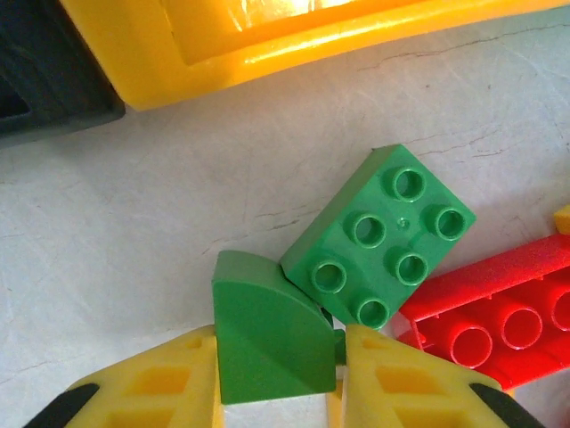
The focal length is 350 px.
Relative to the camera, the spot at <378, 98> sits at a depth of 0.11 m.
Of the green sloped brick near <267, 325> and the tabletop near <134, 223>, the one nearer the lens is the green sloped brick.
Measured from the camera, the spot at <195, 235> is 0.11 m away.
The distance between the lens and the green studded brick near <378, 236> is 0.09 m.
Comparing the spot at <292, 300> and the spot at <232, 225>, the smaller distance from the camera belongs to the spot at <292, 300>.
